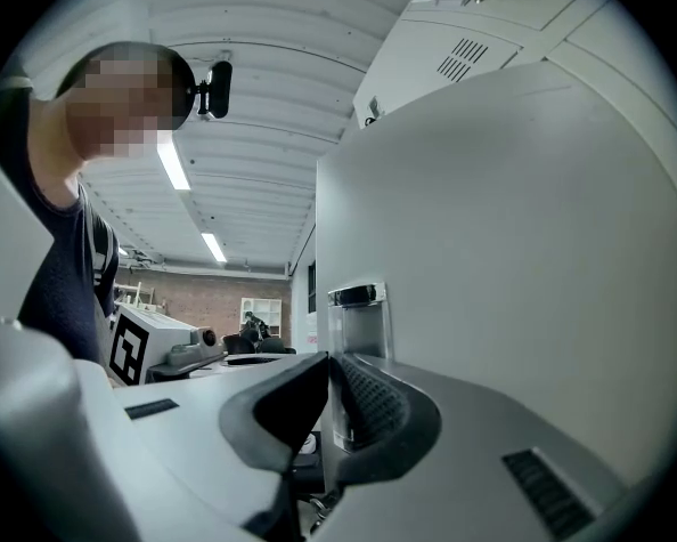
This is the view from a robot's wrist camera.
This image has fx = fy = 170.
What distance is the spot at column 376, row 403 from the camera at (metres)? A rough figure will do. 0.07 m
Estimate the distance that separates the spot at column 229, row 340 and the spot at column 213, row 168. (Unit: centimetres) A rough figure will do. 192 cm
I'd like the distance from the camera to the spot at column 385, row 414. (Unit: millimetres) 64 mm
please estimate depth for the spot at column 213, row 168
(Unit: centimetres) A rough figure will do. 157 cm
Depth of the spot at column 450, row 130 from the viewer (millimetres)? 95 mm
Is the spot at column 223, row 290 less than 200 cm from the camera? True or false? False
